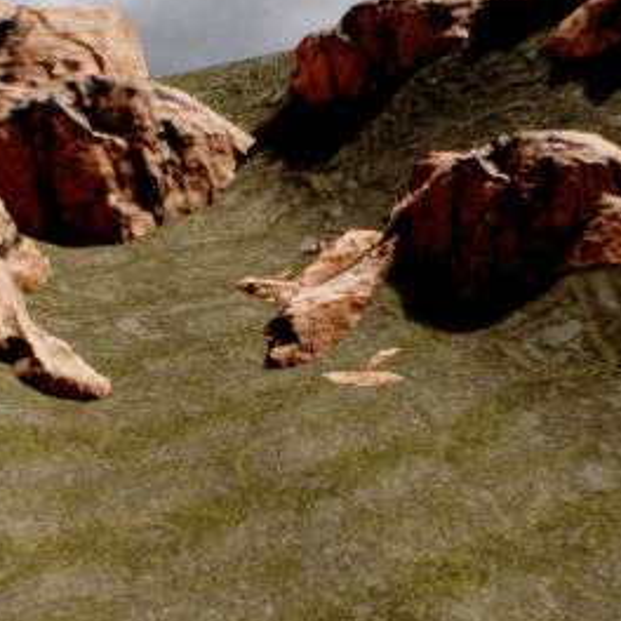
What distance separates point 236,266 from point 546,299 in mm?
9918

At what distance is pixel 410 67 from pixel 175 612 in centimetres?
2327

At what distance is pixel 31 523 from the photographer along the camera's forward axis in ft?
43.8

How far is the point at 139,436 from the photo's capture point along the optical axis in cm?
1586

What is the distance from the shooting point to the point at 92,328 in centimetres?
2028

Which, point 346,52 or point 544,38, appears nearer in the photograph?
point 544,38

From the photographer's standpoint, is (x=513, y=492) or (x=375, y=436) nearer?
(x=513, y=492)

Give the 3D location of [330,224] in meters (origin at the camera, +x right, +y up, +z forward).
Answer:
(0.65, 2.71, 24.24)

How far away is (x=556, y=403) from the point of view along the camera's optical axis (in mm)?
14765

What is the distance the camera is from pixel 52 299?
2149 cm

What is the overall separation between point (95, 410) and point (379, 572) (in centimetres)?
800

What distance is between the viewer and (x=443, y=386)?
52.4 ft

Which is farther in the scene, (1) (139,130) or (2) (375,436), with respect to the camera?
(1) (139,130)

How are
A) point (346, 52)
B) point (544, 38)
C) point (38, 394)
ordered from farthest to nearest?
point (346, 52) → point (544, 38) → point (38, 394)

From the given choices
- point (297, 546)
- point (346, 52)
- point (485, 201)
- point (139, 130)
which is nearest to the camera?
point (297, 546)

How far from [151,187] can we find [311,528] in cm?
1723

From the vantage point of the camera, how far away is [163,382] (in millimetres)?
17671

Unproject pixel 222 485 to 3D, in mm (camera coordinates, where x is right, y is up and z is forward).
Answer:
(-1679, -3362, 14228)

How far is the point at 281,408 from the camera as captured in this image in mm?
16266

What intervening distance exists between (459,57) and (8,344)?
18.7m

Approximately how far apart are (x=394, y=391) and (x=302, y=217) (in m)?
10.3

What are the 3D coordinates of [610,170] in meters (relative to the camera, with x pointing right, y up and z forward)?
(7.18, 3.32, 18.25)

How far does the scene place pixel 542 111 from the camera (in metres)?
22.3
